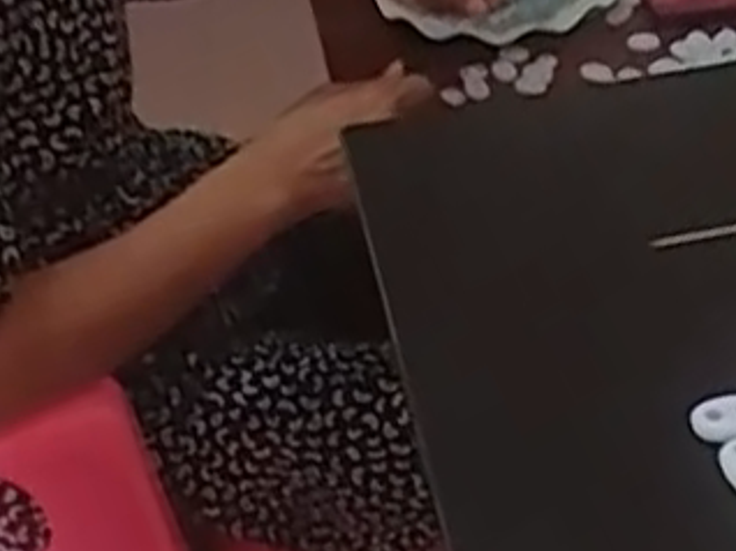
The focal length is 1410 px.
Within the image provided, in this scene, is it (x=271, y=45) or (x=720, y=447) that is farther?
(x=271, y=45)

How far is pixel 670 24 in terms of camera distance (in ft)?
3.438

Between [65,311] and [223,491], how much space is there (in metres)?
0.212

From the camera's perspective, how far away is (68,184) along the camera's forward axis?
894mm

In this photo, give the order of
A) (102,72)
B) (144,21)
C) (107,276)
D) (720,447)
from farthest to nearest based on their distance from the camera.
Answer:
(144,21)
(102,72)
(107,276)
(720,447)

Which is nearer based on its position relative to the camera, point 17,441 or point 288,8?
point 17,441

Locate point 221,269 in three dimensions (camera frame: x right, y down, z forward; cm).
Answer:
(-8.9, -0.3, 85.4)

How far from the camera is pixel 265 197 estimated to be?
0.847 m

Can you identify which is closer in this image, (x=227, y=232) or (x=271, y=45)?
(x=227, y=232)

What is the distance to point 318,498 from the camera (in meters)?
0.974

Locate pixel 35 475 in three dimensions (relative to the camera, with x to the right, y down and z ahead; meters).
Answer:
(-0.212, 0.128, 0.900)

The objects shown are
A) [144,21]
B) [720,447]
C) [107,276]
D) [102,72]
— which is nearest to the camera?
[720,447]

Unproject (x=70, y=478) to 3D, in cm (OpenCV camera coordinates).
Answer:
(-19.0, 12.9, 90.0)

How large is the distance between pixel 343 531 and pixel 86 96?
13.89 inches

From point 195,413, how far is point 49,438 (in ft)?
0.427

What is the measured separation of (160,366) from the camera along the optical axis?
0.970 metres

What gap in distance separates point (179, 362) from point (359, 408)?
12.8 centimetres

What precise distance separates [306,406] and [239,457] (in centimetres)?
5.7

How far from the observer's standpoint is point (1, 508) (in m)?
0.935

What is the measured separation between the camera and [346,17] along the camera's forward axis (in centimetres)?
111.3

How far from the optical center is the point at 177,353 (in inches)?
38.34

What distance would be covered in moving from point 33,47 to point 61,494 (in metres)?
0.291

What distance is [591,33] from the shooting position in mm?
1060
